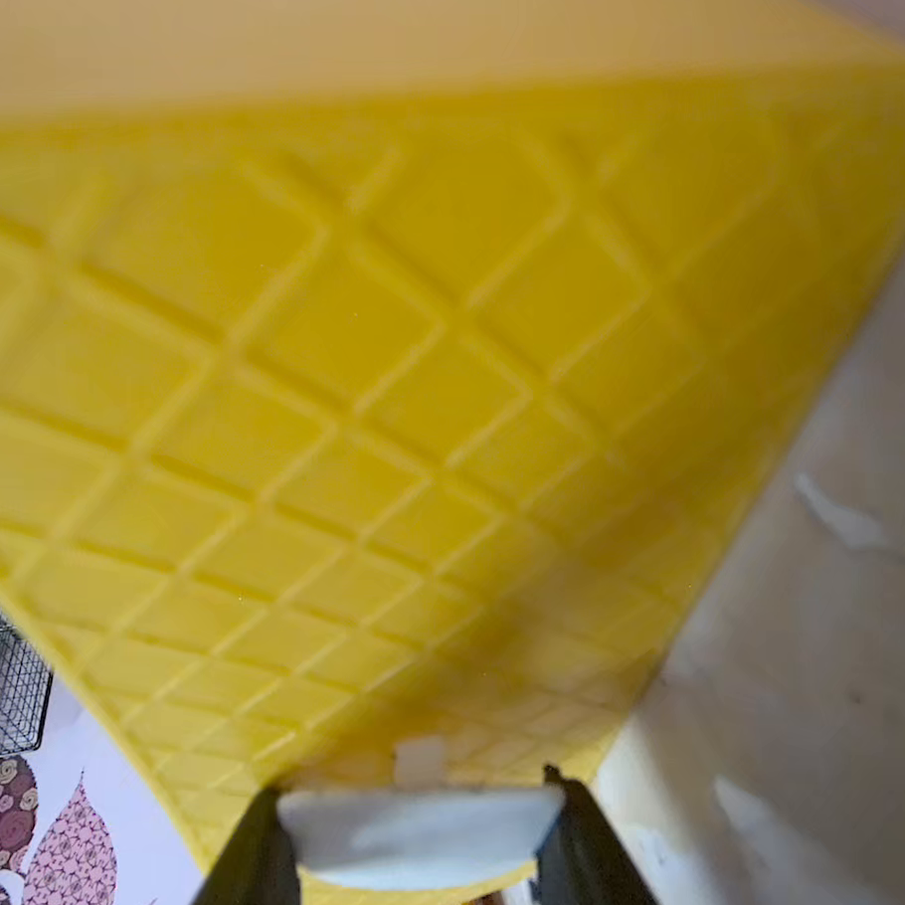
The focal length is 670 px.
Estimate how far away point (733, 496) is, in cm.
6.5
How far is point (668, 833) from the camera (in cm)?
9.6
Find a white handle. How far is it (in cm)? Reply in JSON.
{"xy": [419, 833], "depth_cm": 8.3}
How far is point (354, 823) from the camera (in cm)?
8.1
